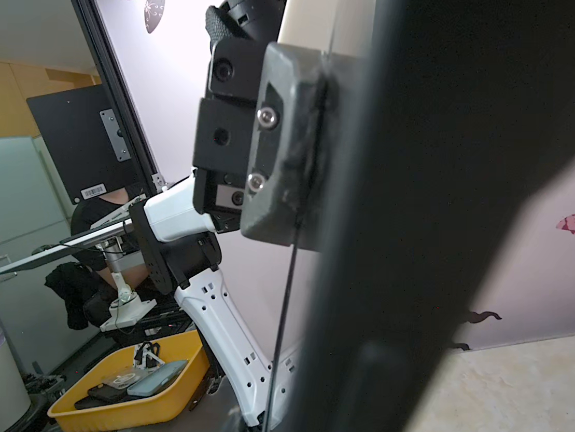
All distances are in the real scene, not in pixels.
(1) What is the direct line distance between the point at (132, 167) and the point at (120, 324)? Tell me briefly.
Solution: 635 mm
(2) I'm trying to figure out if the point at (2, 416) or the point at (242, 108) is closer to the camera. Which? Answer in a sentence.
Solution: The point at (242, 108) is nearer.
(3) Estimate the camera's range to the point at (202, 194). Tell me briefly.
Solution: Maybe 155 mm.
